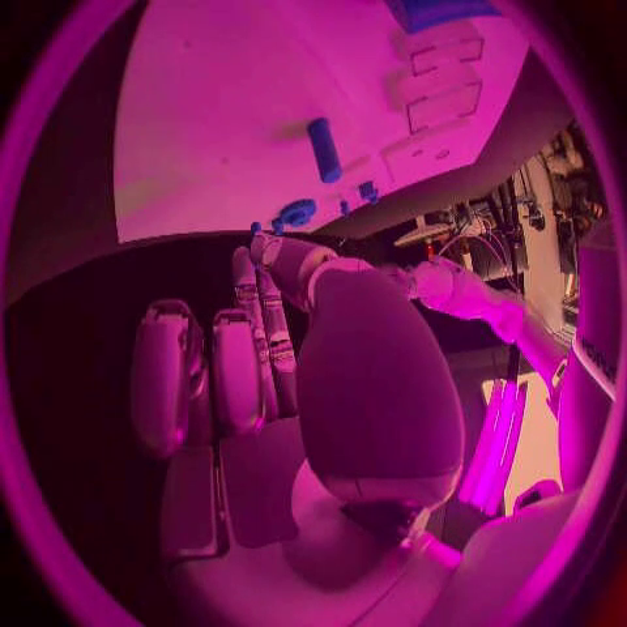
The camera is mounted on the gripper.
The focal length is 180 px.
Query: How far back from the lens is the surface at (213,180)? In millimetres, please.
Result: around 129 millimeters
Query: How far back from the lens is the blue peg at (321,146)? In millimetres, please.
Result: around 103 millimeters
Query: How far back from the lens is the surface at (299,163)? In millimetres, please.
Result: around 153 millimeters
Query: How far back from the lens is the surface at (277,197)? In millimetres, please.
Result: around 210 millimeters
